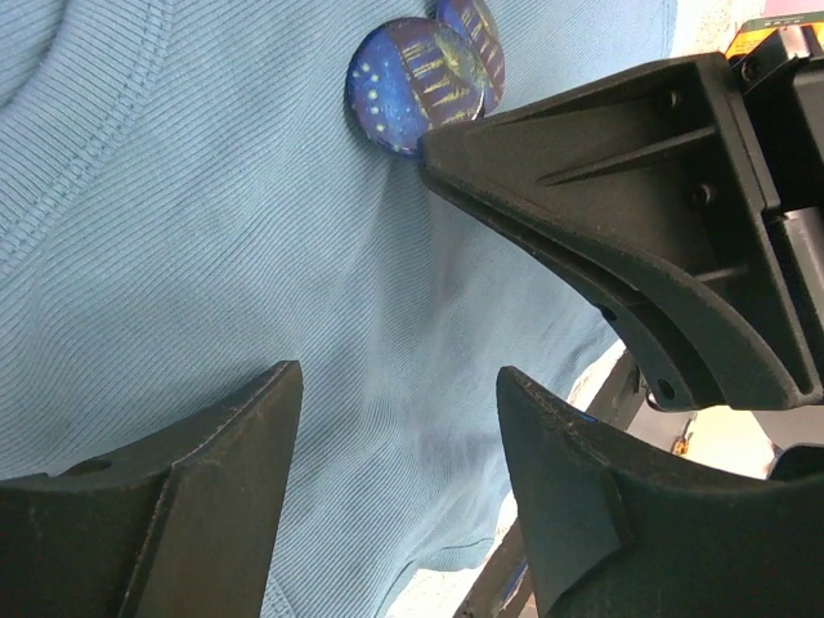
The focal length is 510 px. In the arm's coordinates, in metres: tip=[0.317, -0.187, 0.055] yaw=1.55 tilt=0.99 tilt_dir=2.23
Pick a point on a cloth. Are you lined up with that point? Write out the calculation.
Cloth: pixel (204, 225)
Going straight down, the gripper lands at: (316, 344)
Offset right in the image ≈ -0.036 m
Offset up in the image ≈ 0.044 m
Image right, in the arm's axes = (cos(yaw), sin(yaw)) = (cos(1.55), sin(1.55)) = (0.021, 1.000)
Image up, in the arm's axes = (-sin(yaw), cos(yaw)) = (-1.000, 0.021)
Move = offset right × image right + offset up × image up = -0.036 × (0.021, 1.000) + 0.044 × (-1.000, 0.021) = (-0.045, -0.035) m
Goal = tip + move = (0.317, -0.187) + (-0.045, -0.035) = (0.272, -0.222) m
Length of the move = √((-0.045)² + (-0.035)²) = 0.057 m
Lined up (within 0.02 m)? 0.057 ≥ 0.02, so no
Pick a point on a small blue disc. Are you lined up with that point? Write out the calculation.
Small blue disc: pixel (416, 80)
Going straight down, the gripper lands at: (316, 344)
Offset right in the image ≈ 0.028 m
Offset up in the image ≈ 0.084 m
Image right, in the arm's axes = (cos(yaw), sin(yaw)) = (cos(1.55), sin(1.55)) = (0.021, 1.000)
Image up, in the arm's axes = (-sin(yaw), cos(yaw)) = (-1.000, 0.021)
Move = offset right × image right + offset up × image up = 0.028 × (0.021, 1.000) + 0.084 × (-1.000, 0.021) = (-0.083, 0.030) m
Goal = tip + move = (0.317, -0.187) + (-0.083, 0.030) = (0.234, -0.157) m
Length of the move = √((-0.083)² + 0.030²) = 0.088 m
Lined up (within 0.02 m)? 0.088 ≥ 0.02, so no
